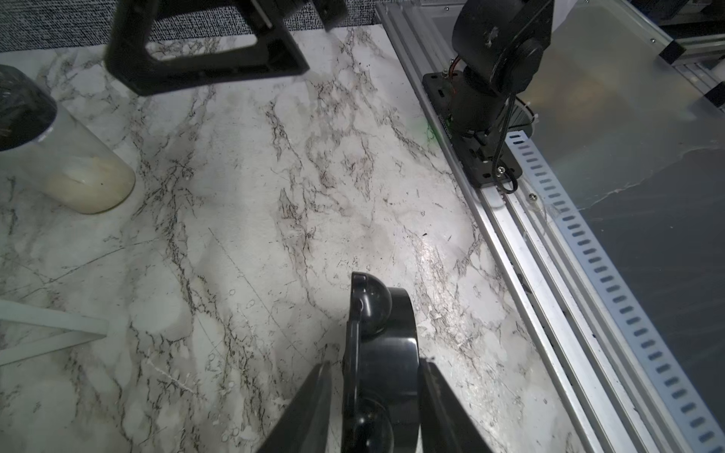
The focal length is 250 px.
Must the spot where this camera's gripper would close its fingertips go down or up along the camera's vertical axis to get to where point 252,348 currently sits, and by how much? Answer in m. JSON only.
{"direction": "down", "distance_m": 0.047}

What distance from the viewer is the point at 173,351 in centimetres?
21.5

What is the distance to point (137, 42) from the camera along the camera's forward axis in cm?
10.1

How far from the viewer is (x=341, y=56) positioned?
40.5 centimetres

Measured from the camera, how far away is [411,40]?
434mm

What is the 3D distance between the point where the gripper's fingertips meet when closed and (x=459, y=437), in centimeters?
4.1

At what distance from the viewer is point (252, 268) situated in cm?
25.1

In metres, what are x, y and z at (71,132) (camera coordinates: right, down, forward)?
(-0.253, -0.078, 0.213)

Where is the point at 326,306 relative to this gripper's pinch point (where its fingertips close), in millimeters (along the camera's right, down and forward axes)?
(-43, 18, 148)

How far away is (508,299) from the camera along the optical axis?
26.4cm

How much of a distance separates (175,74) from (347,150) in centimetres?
22.8

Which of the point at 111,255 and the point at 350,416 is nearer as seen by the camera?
the point at 350,416

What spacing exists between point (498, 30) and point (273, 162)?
266mm

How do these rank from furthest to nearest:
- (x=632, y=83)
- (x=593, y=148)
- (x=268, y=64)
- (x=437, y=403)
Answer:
(x=632, y=83) > (x=593, y=148) > (x=268, y=64) > (x=437, y=403)

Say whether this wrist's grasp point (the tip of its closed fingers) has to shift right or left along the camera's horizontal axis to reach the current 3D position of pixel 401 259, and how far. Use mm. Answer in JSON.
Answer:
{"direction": "right", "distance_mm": 33}

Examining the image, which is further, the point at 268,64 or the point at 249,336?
the point at 249,336

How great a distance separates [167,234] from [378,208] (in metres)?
0.222

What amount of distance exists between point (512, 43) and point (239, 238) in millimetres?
319

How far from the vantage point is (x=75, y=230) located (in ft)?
0.815

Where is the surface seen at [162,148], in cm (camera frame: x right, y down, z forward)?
(-24.9, -9.2, 30.1)

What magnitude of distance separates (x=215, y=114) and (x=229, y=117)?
19 millimetres

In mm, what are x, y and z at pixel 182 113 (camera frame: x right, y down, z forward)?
(-245, -143, 328)

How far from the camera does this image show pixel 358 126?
13.60 inches

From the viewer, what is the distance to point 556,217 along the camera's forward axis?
12.28 inches

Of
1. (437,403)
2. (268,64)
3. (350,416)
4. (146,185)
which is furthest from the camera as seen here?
(146,185)

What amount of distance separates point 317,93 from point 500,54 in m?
0.236

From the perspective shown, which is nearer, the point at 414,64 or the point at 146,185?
the point at 146,185
